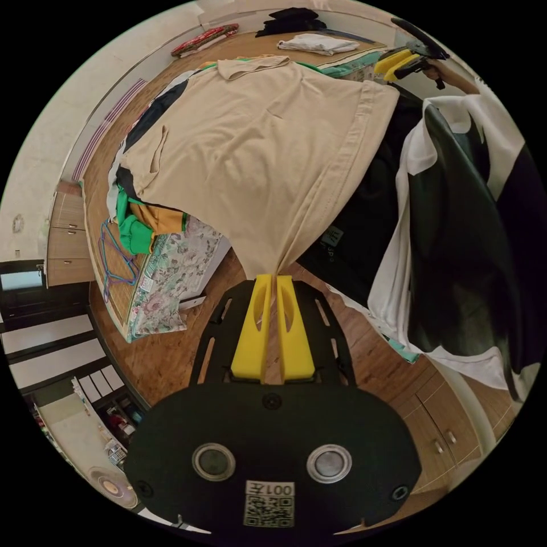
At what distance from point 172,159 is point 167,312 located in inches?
25.15

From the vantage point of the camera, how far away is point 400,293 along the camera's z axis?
17.2cm

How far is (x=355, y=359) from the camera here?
100.5 cm

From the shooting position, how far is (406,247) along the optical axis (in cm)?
15.2

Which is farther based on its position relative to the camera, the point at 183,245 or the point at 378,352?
the point at 378,352

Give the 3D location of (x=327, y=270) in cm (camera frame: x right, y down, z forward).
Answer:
(7.5, -1.0, 23.4)

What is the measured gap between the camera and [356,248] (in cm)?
19.2

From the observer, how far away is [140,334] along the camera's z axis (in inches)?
22.16

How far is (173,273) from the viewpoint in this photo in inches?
19.96

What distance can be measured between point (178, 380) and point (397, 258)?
1922mm

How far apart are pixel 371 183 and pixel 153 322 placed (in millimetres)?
877

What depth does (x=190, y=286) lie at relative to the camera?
64.2cm

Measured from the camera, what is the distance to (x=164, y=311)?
2.015 feet

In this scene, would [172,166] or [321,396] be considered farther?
[172,166]

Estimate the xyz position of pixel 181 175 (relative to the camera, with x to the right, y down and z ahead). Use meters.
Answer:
(-0.196, -0.207, 0.255)

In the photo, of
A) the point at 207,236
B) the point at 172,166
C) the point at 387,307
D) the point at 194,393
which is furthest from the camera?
the point at 207,236

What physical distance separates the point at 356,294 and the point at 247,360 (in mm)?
221

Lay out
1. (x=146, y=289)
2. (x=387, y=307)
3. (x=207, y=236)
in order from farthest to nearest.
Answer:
(x=207, y=236), (x=146, y=289), (x=387, y=307)

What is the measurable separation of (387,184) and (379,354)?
1238mm

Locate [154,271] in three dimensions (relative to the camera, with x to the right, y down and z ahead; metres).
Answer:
(-0.388, -0.018, 0.419)

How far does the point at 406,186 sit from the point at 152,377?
2420 mm

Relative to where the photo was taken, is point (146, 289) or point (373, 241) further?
point (146, 289)

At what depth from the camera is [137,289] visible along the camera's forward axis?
0.419m
